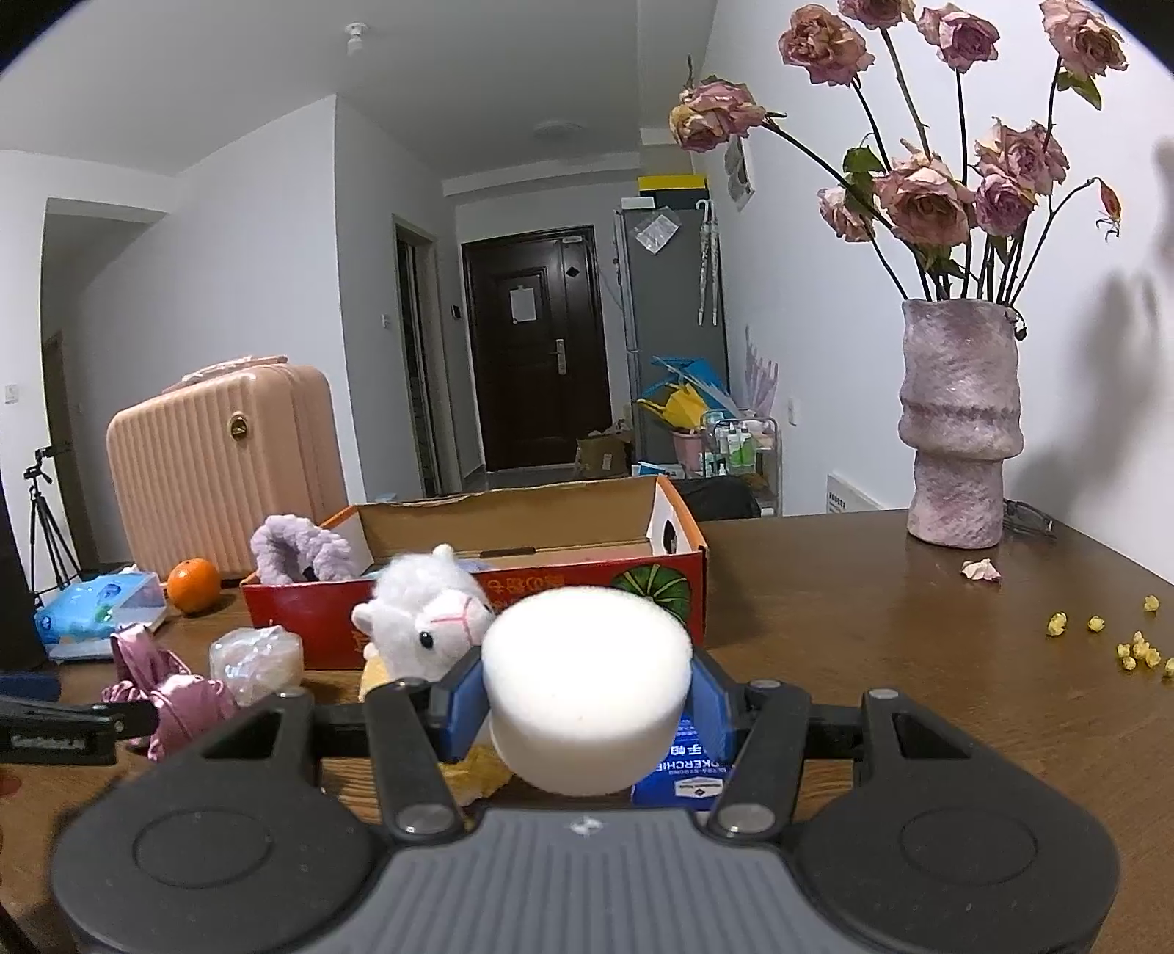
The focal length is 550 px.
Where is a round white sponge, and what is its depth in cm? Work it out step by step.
Position in the image: (585, 667)
Edges: (487, 691), (687, 691)
Span in the image = 687 − 487 = 200 px
Real span ≈ 4.4 cm
Depth = focal length × real span / span in the image = 550 × 4.4 / 200 = 12.1 cm
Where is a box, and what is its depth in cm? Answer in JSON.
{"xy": [629, 534], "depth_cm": 54.7}
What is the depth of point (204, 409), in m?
0.462
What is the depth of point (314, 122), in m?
2.068
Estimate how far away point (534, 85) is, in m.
2.417
